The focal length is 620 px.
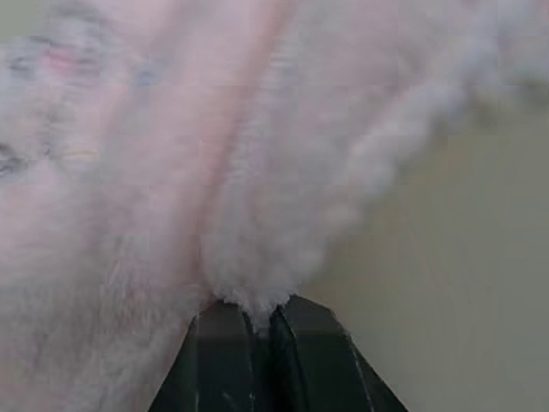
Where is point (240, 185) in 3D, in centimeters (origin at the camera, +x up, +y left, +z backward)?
(0.3, 0.5, -9.6)

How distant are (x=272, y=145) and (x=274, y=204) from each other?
1.0 centimetres

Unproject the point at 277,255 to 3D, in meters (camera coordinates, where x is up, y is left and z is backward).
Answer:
(-0.007, 0.000, -0.090)

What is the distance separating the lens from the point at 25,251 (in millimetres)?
105

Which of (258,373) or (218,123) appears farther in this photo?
(218,123)

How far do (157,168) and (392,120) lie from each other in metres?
0.039

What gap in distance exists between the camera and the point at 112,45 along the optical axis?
0.133m

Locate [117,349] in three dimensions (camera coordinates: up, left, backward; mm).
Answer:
(-22, 24, -92)

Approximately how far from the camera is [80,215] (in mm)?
105

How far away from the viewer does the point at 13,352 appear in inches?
3.77

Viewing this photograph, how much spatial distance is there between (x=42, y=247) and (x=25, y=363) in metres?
0.021

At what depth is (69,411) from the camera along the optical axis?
89 millimetres

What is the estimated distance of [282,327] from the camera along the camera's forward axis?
0.079m

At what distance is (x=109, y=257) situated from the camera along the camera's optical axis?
0.099 m

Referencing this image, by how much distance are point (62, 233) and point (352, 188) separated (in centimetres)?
5.0

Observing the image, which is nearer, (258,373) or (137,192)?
(258,373)

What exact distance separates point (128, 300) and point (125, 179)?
23mm

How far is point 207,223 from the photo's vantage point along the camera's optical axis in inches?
3.74

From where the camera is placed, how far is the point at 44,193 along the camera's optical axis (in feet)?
0.367
